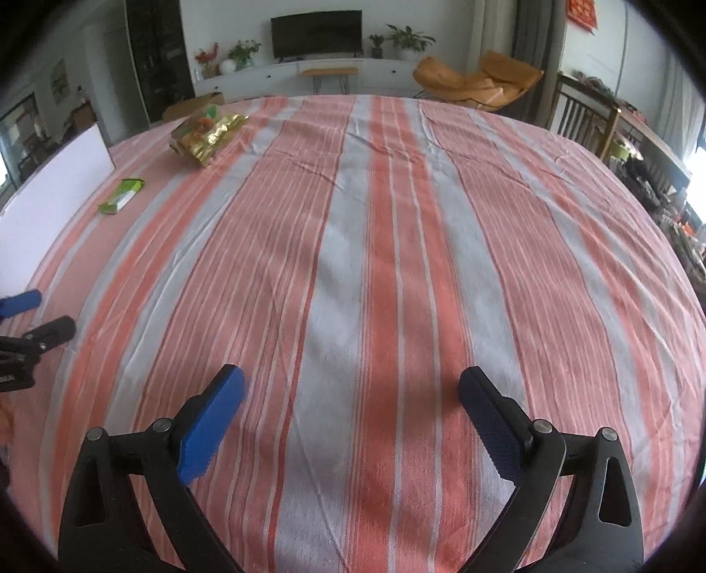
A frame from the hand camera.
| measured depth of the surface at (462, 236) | 17.0 centimetres. |
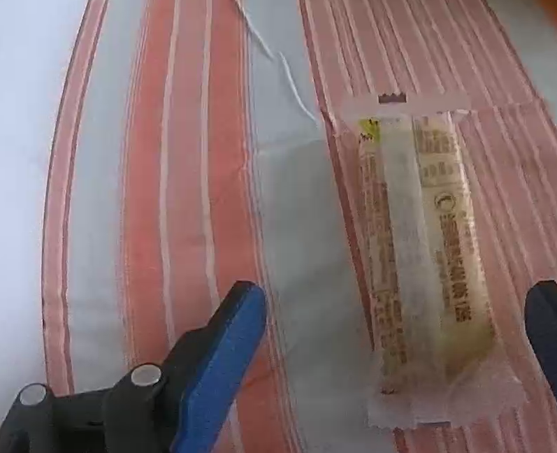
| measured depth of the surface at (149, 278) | 14.6 centimetres. |
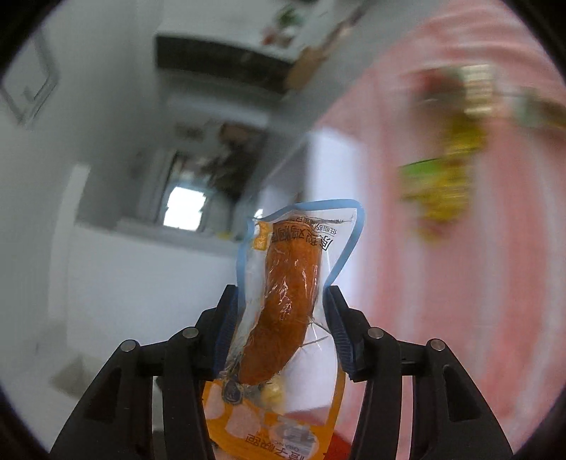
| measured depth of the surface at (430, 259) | 20.2 centimetres. |
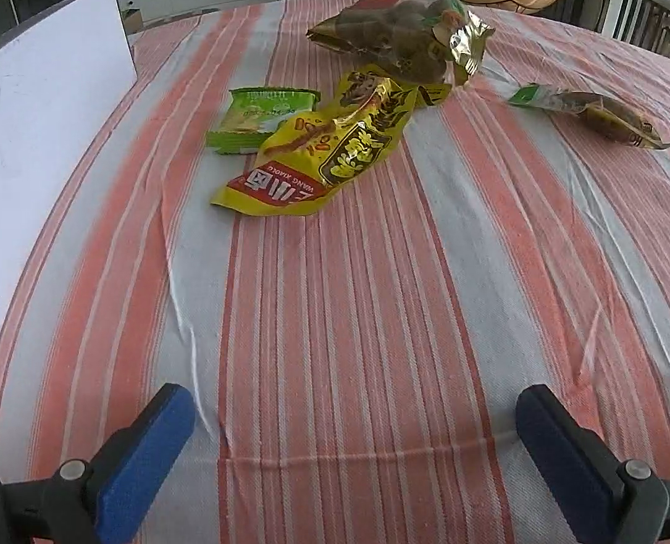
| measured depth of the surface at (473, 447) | 10.1 centimetres. |
